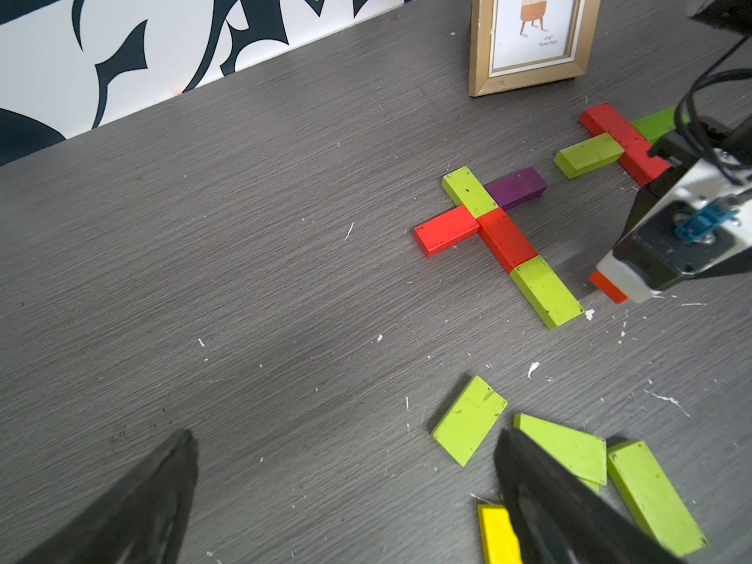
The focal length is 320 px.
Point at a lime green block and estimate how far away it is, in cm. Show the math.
Pixel: (475, 412)
Edges: (447, 450), (492, 389)
Span in the image = √((492 − 447)² + (450 − 389)²) = 76 px
Physical span ≈ 5.8 cm
Distance from the camera = focal length × physical span ÷ span in the image = 320 × 5.8 ÷ 76 = 24.4 cm
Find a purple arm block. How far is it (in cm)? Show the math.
Pixel: (519, 186)
Edges: (493, 198), (541, 178)
Span in the image = √((541 − 493)² + (198 − 178)²) = 52 px
Physical span ≈ 5.7 cm
Distance from the camera = focal length × physical span ÷ span in the image = 320 × 5.7 ÷ 52 = 35.1 cm
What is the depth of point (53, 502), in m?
0.268
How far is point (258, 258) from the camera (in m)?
0.348
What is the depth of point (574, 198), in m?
0.336
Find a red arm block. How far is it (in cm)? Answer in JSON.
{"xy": [600, 118], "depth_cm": 36.0}
